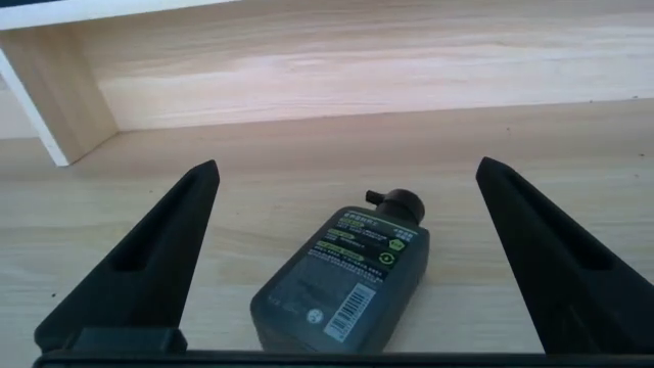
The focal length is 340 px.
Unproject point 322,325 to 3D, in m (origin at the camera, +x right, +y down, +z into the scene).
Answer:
(-0.001, 0.070, 0.164)

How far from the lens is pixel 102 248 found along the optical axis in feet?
0.987

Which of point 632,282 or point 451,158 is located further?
point 451,158

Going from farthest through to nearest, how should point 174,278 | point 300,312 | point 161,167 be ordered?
point 161,167 > point 300,312 > point 174,278

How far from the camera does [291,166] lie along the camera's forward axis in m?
0.410

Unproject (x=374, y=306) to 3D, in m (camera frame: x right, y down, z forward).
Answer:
(0.026, 0.062, 0.170)

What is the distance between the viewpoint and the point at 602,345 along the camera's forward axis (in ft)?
0.214

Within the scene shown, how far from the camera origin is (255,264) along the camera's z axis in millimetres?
270

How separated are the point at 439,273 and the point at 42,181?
0.498m

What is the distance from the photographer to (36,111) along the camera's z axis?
1.358 feet

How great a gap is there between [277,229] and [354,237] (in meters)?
0.114

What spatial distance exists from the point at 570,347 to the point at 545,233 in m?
0.027

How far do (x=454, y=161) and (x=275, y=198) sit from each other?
0.209 m

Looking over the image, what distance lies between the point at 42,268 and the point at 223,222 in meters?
0.155

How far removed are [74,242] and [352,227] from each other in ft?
0.897

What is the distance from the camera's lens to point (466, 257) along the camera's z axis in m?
0.253

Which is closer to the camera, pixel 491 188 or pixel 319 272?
pixel 491 188

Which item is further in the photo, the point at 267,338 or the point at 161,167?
the point at 161,167

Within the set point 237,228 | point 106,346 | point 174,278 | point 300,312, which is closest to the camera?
point 106,346

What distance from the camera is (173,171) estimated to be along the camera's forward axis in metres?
0.422

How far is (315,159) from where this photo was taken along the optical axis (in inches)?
16.36

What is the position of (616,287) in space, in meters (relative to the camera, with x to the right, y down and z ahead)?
(0.062, 0.022, 0.069)

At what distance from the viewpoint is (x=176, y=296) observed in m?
0.085
